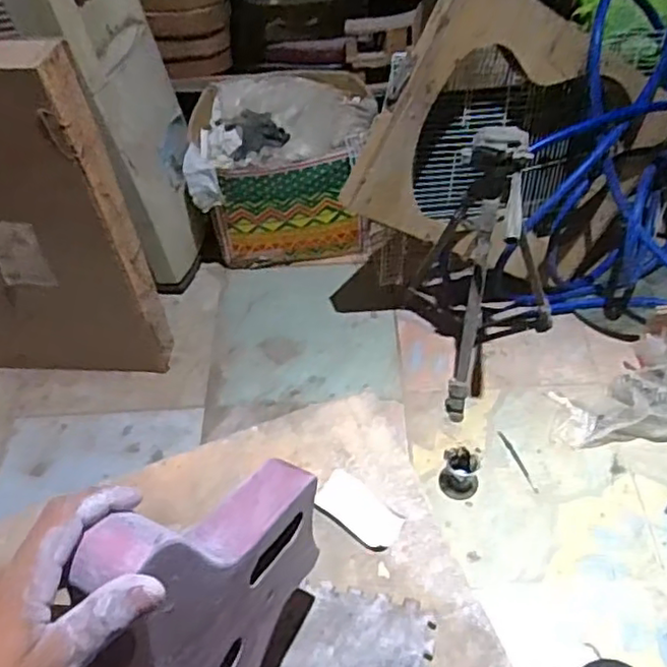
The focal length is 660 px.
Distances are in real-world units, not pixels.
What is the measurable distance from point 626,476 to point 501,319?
37.9 cm

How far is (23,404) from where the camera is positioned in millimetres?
1351

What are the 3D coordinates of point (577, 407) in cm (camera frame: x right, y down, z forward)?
(46.5, 14.1, 125.4)

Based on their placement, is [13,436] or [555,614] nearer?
[555,614]

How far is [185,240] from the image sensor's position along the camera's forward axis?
1.465m

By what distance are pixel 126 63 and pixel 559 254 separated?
3.032 ft

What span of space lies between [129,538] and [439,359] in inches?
42.02

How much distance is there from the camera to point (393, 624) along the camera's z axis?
65.8 centimetres

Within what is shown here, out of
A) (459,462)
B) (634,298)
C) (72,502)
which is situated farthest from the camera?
(634,298)

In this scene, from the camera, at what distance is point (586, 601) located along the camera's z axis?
3.368 ft

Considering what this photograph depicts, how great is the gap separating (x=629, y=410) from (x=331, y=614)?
2.418 feet

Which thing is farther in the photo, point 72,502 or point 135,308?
point 135,308

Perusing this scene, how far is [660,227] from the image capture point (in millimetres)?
1426

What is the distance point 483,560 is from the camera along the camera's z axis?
42.89 inches

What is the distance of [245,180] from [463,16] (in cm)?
53.1

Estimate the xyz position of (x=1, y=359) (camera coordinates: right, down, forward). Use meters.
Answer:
(-0.716, 0.056, 1.418)

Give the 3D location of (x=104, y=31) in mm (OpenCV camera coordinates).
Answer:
(-430, -568, 1233)

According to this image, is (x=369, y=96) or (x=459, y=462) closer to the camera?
(x=459, y=462)

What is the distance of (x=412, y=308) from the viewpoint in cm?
142.1

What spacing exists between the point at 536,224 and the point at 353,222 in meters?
0.408

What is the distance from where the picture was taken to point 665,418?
46.13 inches

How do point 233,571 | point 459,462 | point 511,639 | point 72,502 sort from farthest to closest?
1. point 459,462
2. point 511,639
3. point 233,571
4. point 72,502

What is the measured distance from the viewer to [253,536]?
45.6cm
